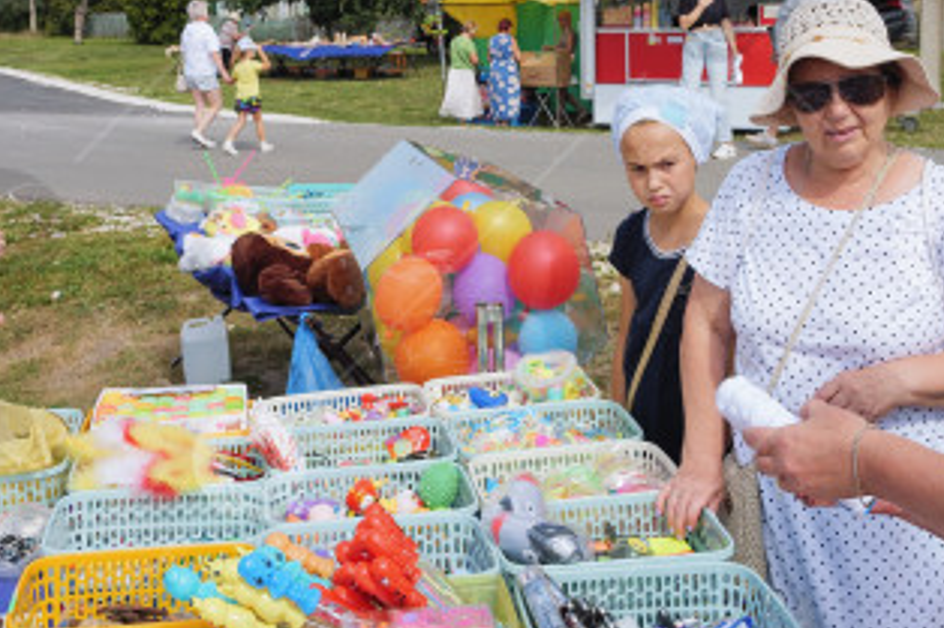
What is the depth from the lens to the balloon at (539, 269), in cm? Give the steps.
Edge pixels: (543, 229), (543, 309)
Physical size across the view ~ 26.5 cm
Apparent size = 309 - 229 = 80 px
Focal length ~ 1260 px
Distance = focal length * physical size / apparent size = 1260 * 26.5 / 80 = 417.4 cm
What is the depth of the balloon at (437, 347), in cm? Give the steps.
Edge pixels: (394, 351), (472, 350)
Physical size across the view ~ 25.7 cm
Apparent size = sqrt((472 - 394)**2 + (351 - 350)**2) = 78 px
Distance = focal length * physical size / apparent size = 1260 * 25.7 / 78 = 415.2 cm
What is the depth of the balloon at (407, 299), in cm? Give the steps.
Edge pixels: (406, 256), (406, 334)
Physical size across the view ~ 26.2 cm
Apparent size = 334 - 256 = 78 px
Distance = focal length * physical size / apparent size = 1260 * 26.2 / 78 = 423.2 cm
